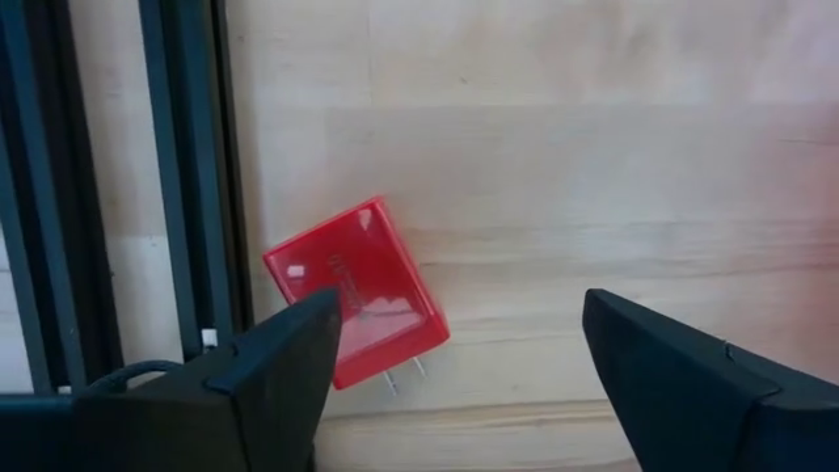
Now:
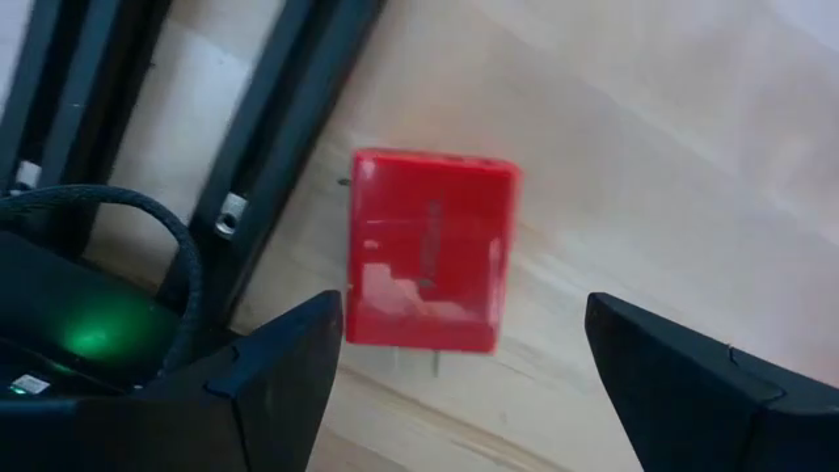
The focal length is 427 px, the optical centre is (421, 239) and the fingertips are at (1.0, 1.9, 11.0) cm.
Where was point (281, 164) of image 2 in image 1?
[223, 288]
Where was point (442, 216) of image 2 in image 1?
[345, 261]
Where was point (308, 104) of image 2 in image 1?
[216, 234]
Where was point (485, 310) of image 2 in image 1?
[421, 308]
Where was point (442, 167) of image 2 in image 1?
[322, 228]
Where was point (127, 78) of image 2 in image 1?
[99, 293]
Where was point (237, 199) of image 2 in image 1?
[209, 331]
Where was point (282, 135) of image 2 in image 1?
[212, 268]
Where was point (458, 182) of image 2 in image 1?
[340, 232]
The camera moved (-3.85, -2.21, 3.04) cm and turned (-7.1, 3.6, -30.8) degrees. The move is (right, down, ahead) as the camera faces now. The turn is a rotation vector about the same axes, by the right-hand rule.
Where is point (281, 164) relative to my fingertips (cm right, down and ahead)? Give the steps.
Same point in image 1: (223, 288)
Lens distortion: small
Without the rotation = (223, 288) rotated by (7.1, -3.6, 30.8) degrees = (206, 118)
Parallax in x = 206 - 281 = -75 px
Pixels from centre = 206 - 421 = -215 px
Depth = (focal length × move right - pixels from centre × move ahead) / parallax = (427 × (-3.85) - (-215) × 3.04) / (-75) = (-1643.95 - (-653.6)) / (-75) = -990.35 / (-75) = 13.2 cm
Right of the camera = (x - centre x) × depth / focal length = (281 - 421) × 13.2 / 427 = -4.3 cm
Down from the camera = (y - centre y) × depth / focal length = (164 - 239) × 13.2 / 427 = -2.3 cm
Offset = (right, down, depth) - fingertips = (-4.3, -2.3, 13.2) - (1.0, 1.9, 11.0) = (-5.3, -4.2, 2.2) cm
Is that point where the fingertips would close? no
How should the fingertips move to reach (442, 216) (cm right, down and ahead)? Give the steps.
Same point in image 1: (345, 261)
Lens distortion: small
Without the rotation = (345, 261) rotated by (7.1, -3.6, 30.8) degrees = (331, 160)
Parallax in x = 331 - 442 = -111 px
Pixels from centre = 331 - 421 = -90 px
Depth = (focal length × move right - pixels from centre × move ahead) / parallax = (427 × (-3.85) - (-90) × 3.04) / (-111) = (-1643.95 - (-273.6)) / (-111) = -1370.35 / (-111) = 12.3 cm
Right of the camera = (x - centre x) × depth / focal length = (442 - 421) × 12.3 / 427 = 0.6 cm
Down from the camera = (y - centre y) × depth / focal length = (216 - 239) × 12.3 / 427 = -0.7 cm
Offset = (right, down, depth) - fingertips = (0.6, -0.7, 12.3) - (1.0, 1.9, 11.0) = (-0.4, -2.6, 1.3) cm
Is that point where the fingertips would close? no
